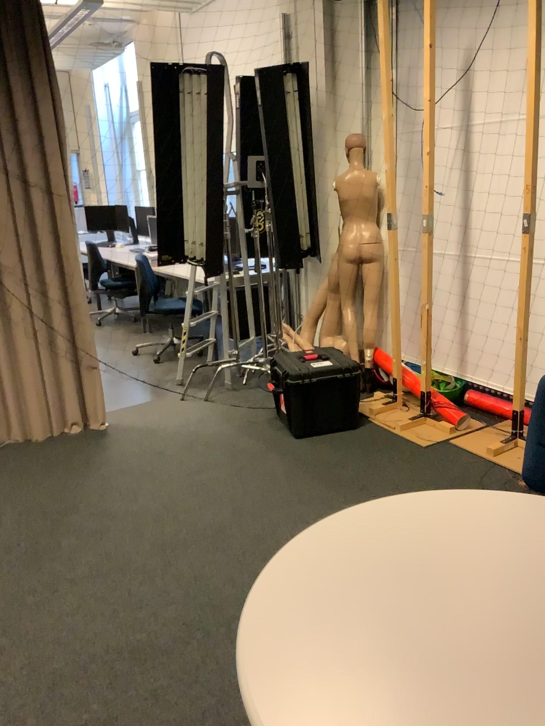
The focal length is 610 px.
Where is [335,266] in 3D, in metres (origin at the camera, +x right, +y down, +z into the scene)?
(0.46, -0.64, 4.35)

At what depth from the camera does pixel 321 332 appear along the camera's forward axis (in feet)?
14.9

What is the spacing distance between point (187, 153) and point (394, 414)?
85.5 inches

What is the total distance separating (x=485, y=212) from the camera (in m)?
3.51

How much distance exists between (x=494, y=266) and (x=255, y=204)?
1.92 m

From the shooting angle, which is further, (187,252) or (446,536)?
(187,252)

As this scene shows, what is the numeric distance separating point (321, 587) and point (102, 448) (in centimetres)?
273

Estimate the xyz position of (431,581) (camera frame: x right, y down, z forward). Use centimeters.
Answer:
(32, 45, 120)

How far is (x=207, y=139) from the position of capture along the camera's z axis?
4027mm

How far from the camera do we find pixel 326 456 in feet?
11.2

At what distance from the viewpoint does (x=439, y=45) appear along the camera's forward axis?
3.55m

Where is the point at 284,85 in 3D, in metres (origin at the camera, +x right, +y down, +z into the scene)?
(0.08, -1.77, 3.96)

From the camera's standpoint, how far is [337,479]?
124 inches

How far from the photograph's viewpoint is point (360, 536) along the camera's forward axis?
53.6 inches

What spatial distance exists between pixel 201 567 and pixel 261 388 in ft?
7.26

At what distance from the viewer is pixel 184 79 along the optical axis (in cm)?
384

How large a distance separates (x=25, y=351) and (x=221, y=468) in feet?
4.65

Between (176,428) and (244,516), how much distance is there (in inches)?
48.0

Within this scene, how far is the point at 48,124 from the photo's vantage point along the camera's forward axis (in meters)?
3.46

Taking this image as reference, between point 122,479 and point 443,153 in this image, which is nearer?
point 122,479

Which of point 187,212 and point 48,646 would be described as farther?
point 187,212

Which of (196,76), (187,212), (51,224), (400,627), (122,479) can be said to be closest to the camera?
(400,627)

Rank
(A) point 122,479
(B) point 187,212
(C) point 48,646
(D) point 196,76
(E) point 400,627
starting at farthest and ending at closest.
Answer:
(B) point 187,212
(D) point 196,76
(A) point 122,479
(C) point 48,646
(E) point 400,627
